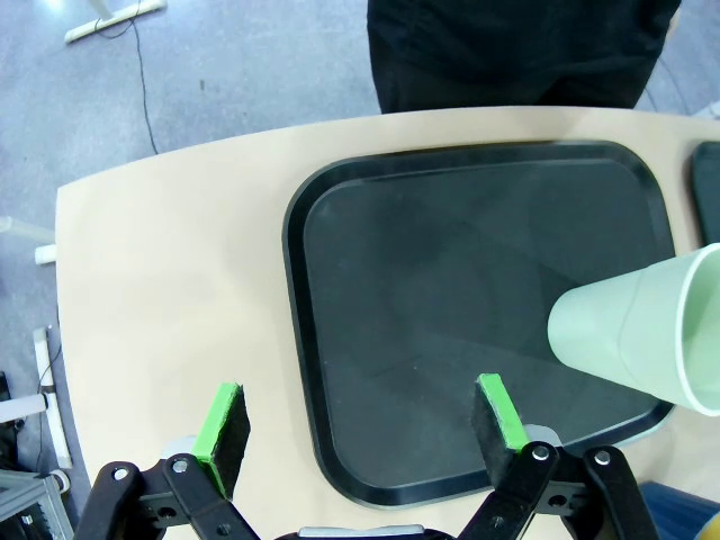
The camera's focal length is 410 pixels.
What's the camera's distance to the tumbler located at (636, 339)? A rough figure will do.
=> 178 mm.
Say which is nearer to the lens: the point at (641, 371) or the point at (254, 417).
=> The point at (641, 371).
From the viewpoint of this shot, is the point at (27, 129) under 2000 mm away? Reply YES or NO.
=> YES.
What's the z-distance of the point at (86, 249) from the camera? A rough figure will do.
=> 294 mm.
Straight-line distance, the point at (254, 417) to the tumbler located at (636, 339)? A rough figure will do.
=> 261 mm.
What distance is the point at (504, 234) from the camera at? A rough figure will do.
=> 304 mm.
